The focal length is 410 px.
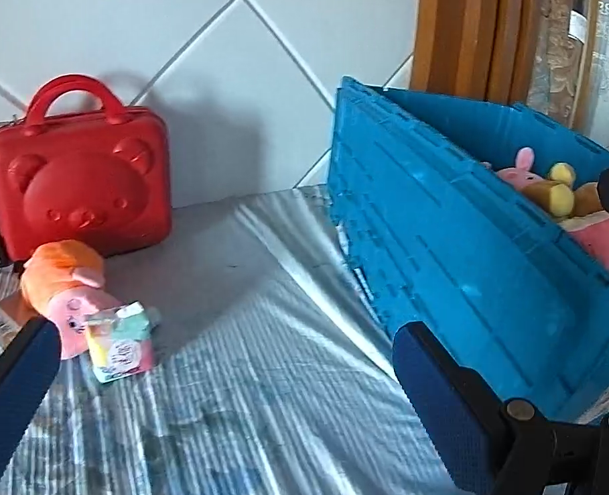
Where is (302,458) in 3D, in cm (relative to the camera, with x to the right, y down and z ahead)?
(0.7, 22.9, 40.8)

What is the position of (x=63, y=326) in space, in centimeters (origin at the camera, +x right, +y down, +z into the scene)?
(-28.3, 10.3, 42.6)

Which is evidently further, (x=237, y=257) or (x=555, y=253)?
(x=237, y=257)

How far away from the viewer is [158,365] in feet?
1.574

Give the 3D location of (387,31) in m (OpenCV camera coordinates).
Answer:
(0.218, -0.499, 0.872)

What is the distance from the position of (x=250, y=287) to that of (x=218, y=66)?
41.3 cm

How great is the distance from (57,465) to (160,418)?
130mm

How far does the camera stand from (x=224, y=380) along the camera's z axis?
482 mm

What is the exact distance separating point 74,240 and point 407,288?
45.5cm

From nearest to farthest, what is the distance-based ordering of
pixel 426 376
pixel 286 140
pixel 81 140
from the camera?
pixel 426 376, pixel 81 140, pixel 286 140

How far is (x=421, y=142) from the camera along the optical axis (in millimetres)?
410

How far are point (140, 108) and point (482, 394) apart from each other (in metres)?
0.640

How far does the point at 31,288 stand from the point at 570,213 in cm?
63.2

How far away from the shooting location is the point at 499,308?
29.1cm

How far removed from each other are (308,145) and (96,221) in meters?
0.520

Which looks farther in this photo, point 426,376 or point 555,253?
point 555,253

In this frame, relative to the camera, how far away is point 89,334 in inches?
15.68

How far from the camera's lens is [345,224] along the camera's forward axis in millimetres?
610

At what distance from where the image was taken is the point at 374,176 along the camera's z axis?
51.2 cm

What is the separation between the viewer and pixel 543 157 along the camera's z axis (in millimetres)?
657

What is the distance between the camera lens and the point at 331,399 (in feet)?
1.581

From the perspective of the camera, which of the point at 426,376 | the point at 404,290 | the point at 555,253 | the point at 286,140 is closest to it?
the point at 426,376
